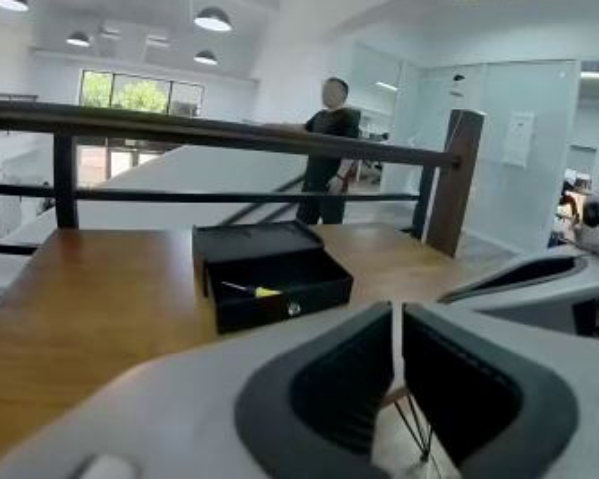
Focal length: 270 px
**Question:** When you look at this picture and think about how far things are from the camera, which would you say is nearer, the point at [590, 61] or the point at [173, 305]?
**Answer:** the point at [173, 305]

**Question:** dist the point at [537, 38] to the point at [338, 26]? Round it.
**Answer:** ~2.3 meters

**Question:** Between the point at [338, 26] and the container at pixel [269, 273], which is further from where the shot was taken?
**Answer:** the point at [338, 26]

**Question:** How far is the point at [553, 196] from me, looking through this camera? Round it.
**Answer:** ~2.0 meters

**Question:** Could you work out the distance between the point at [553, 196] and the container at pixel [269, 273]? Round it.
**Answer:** ~3.1 meters

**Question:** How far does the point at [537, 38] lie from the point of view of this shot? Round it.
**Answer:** ~1.6 meters

